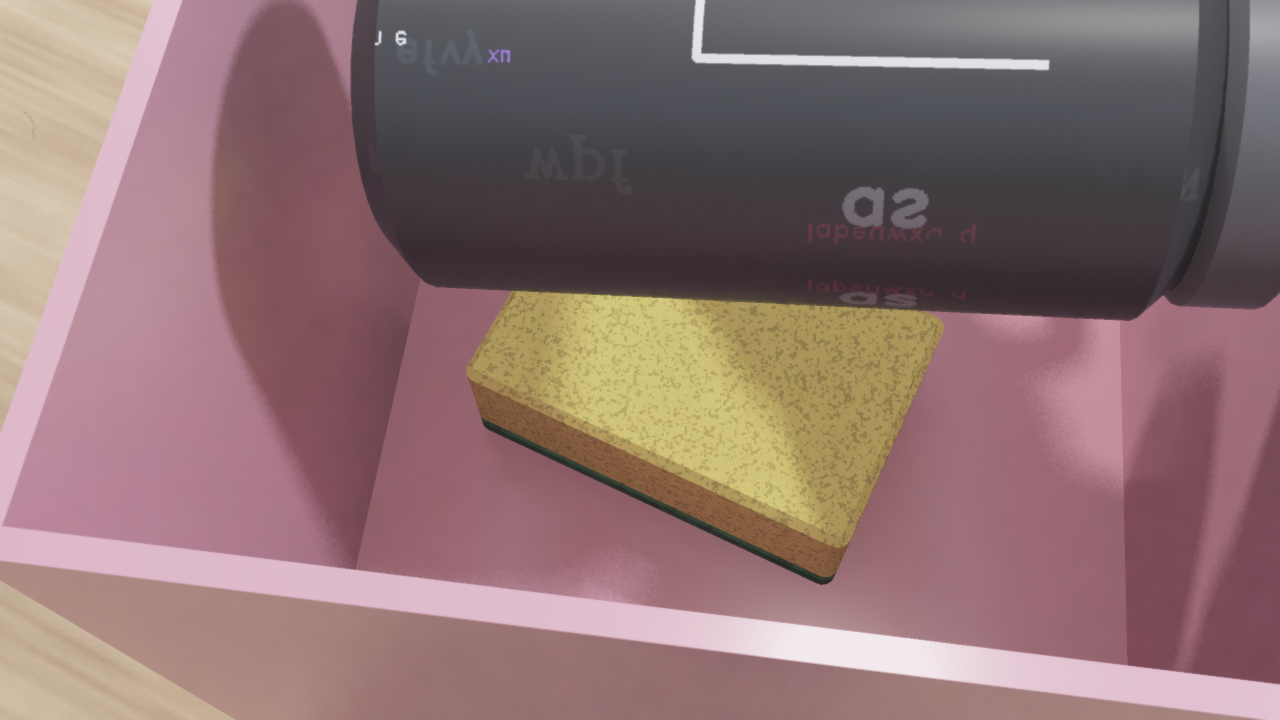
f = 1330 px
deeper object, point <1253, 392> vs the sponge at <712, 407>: The sponge at <712, 407>.
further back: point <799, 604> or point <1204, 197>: Point <799, 604>.
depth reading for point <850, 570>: 33.3 cm.
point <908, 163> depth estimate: 18.1 cm.
